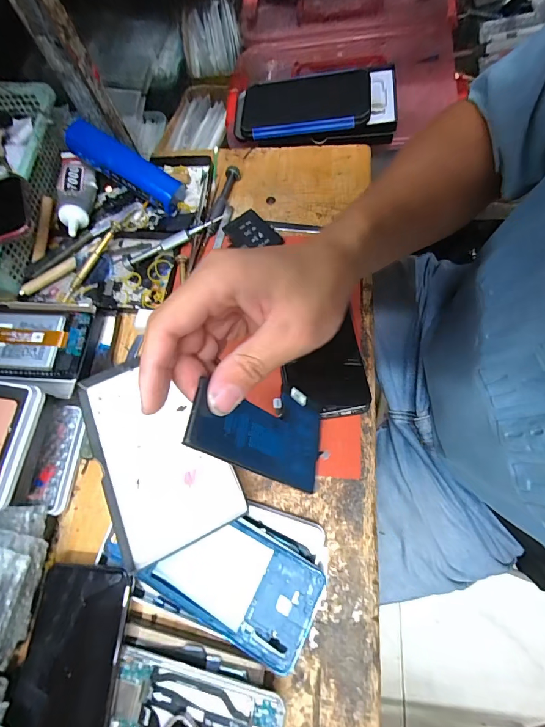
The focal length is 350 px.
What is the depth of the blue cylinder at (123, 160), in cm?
40.0
